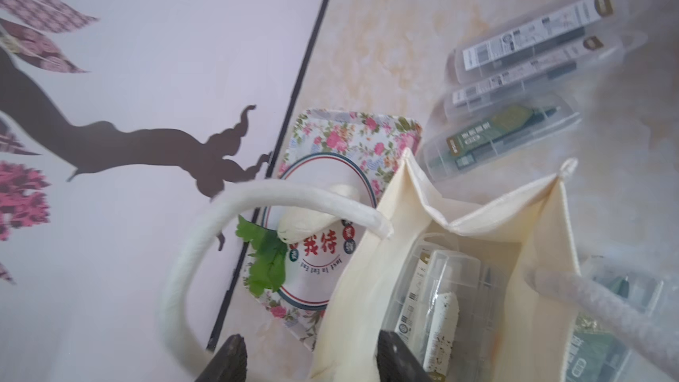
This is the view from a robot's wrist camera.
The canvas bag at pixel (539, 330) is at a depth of 14.4 cm.
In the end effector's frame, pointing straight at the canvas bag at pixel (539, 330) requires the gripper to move down.
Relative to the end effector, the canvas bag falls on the right.
